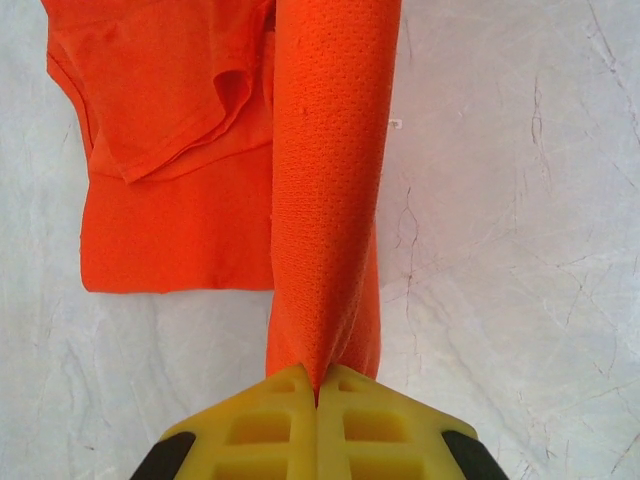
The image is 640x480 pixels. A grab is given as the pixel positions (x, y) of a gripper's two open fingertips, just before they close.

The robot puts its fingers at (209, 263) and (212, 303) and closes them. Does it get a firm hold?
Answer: Yes

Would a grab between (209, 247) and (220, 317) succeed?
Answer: Yes

